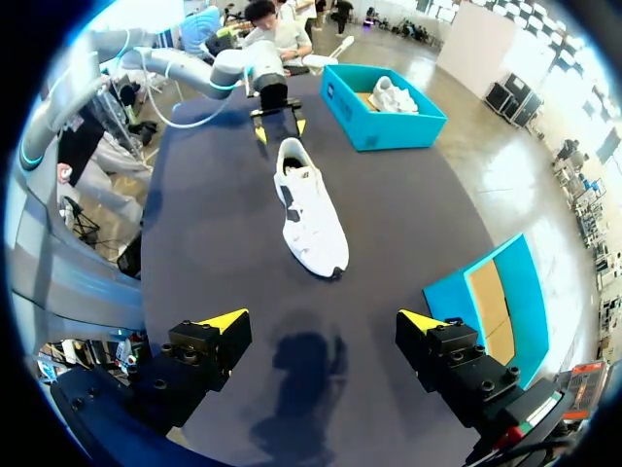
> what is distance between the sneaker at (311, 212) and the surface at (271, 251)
12 cm.
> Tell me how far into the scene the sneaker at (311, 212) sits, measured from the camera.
36 cm.
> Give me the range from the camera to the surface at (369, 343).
36 cm.
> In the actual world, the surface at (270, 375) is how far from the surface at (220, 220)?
35 cm.
